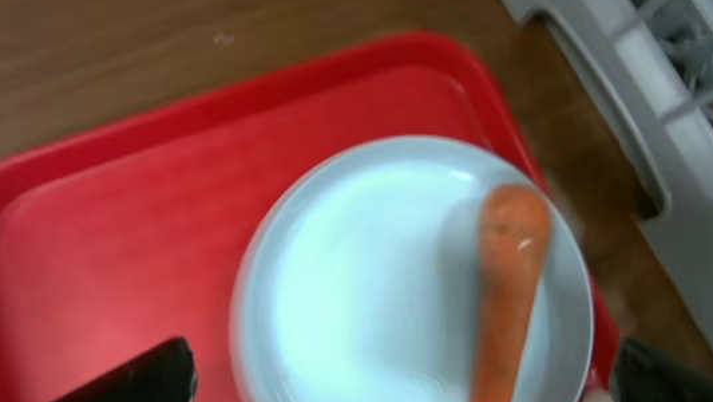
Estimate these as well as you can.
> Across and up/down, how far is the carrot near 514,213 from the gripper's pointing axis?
Right by 56 millimeters, down by 29 millimeters
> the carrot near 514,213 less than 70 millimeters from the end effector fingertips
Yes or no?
No
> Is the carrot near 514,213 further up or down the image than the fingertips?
Up
